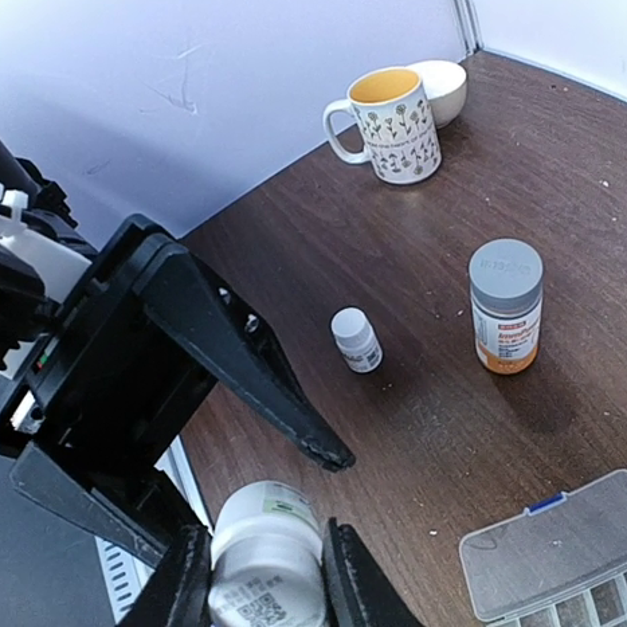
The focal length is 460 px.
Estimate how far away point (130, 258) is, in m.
0.142
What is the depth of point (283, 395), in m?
0.117
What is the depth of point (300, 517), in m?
0.103
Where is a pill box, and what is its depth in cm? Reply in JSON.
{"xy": [559, 565], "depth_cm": 22.7}
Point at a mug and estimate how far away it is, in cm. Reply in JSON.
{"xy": [390, 106], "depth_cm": 43.2}
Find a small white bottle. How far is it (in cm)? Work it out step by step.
Position in the image: (353, 332)
Edges: (340, 348), (373, 332)
Apparent size = sqrt((373 - 340)**2 + (348 - 332)**2) = 37 px
Actual size ~ 3.1 cm
Depth = focal length * actual size / apparent size = 460 * 3.1 / 37 = 38.5 cm
